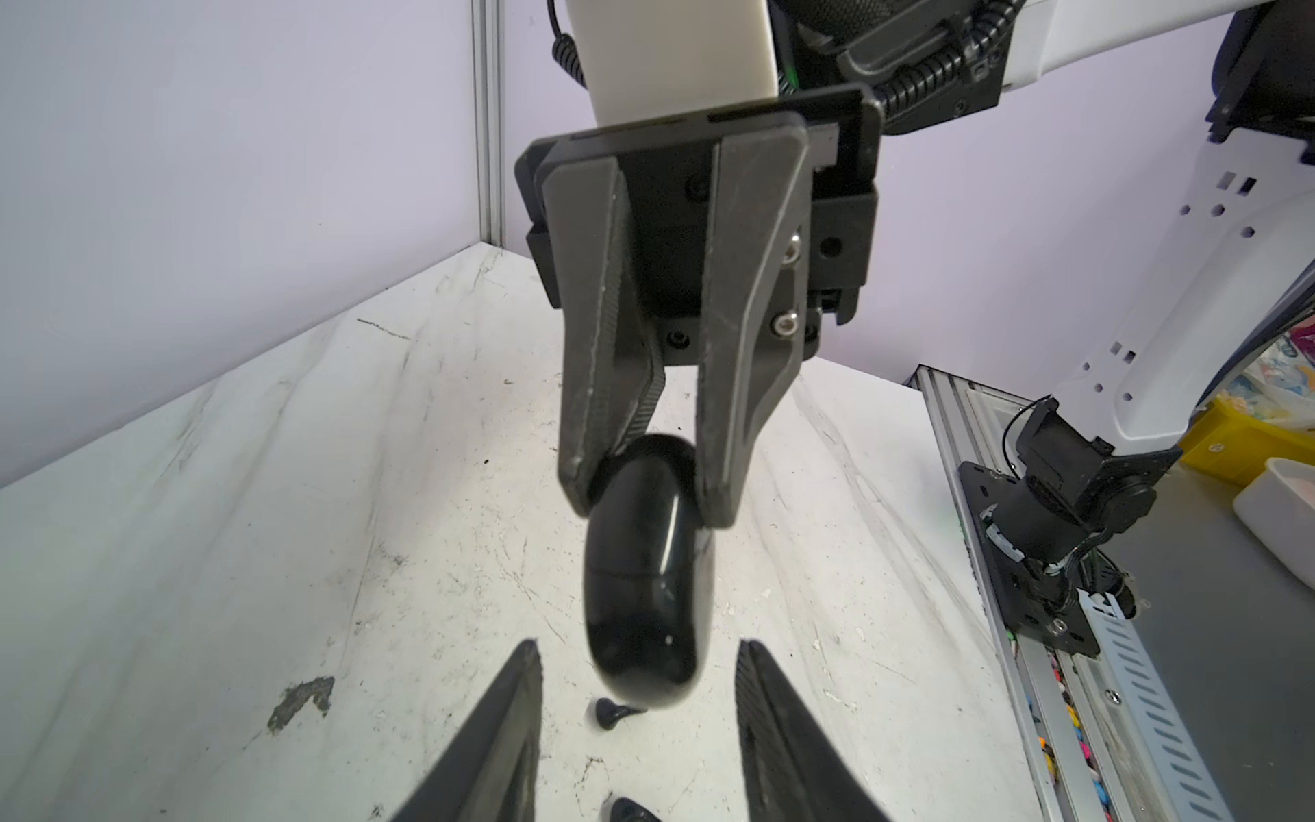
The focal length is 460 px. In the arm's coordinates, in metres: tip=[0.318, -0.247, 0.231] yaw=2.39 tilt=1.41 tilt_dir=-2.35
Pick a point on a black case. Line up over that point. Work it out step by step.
Black case: at (644, 592)
Spot straight below the gripper: (647, 666)
Offset right in the image ~ -0.004 m
Offset up in the image ~ -0.003 m
Image right, in the arm's axes = (cos(yaw), sin(yaw)) = (cos(2.39), sin(2.39)) = (-0.731, 0.683)
Image up, in the arm's axes = (-sin(yaw), cos(yaw)) = (-0.683, -0.731)
Move = offset right * image right + offset up * image up = -0.004 * (-0.731, 0.683) + (-0.003) * (-0.683, -0.731) = (0.005, -0.001) m
Goal = tip + move = (0.318, -0.247) + (0.005, -0.001) = (0.323, -0.248) m
Distance to move = sqrt(0.005**2 + (-0.001)**2) = 0.005 m
Lined up before the move (within 0.02 m)? 0.005 < 0.02, so yes
